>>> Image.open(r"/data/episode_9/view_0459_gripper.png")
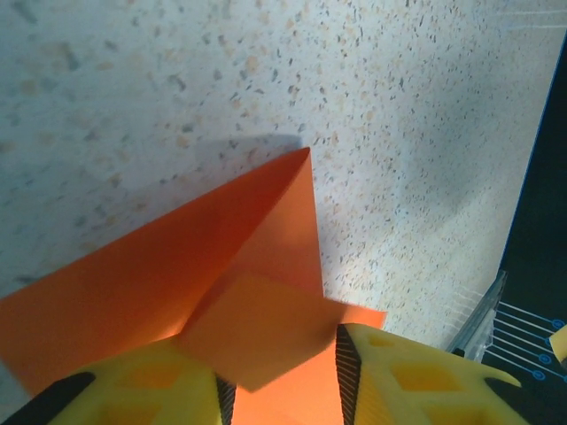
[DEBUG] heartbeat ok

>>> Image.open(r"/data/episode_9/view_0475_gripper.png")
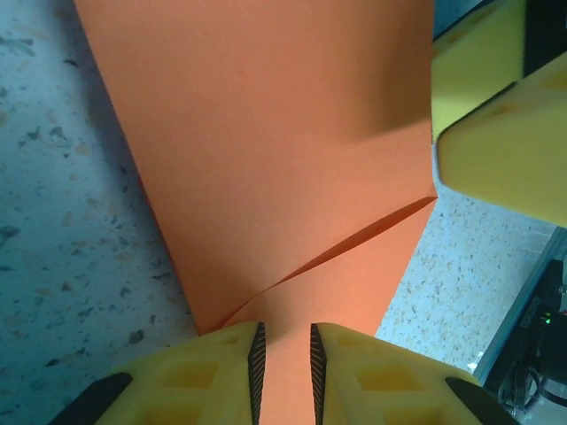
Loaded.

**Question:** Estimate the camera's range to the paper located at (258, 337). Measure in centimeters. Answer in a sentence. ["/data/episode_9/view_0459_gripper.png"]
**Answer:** That's 8.0 centimeters.

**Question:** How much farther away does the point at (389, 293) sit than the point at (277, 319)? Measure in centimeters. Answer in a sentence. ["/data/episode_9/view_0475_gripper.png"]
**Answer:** That's about 4.1 centimeters.

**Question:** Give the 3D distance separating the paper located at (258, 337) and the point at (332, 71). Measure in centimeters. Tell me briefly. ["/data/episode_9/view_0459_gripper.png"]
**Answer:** 8.8 centimeters

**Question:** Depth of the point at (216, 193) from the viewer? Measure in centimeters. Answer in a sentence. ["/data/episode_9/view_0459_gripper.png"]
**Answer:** I'd estimate 9.6 centimeters.

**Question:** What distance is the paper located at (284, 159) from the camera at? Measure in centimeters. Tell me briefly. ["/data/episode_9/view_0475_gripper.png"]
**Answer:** 9.5 centimeters.

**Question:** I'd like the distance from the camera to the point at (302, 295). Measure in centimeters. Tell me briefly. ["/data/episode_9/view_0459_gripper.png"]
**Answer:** Somewhere near 8.7 centimeters.

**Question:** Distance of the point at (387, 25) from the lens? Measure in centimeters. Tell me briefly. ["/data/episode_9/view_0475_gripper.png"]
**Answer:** Approximately 11.3 centimeters.

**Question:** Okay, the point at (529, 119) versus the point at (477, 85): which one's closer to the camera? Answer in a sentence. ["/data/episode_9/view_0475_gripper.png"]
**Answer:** The nearer one is the point at (529, 119).

